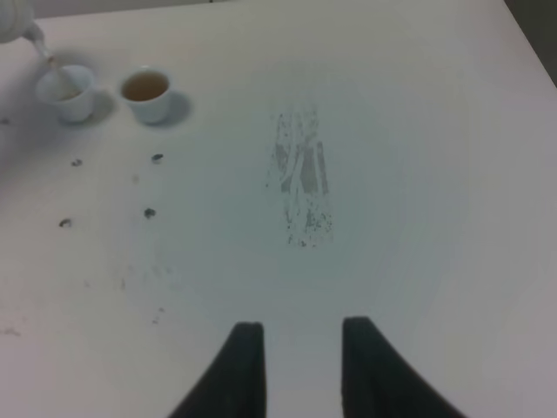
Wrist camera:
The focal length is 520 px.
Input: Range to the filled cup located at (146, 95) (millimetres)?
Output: 526mm
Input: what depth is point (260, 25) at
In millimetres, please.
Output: 638mm
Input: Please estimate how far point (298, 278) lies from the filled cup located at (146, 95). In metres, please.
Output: 0.252m
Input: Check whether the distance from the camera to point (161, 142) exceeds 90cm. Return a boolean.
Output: False
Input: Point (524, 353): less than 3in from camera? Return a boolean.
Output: False
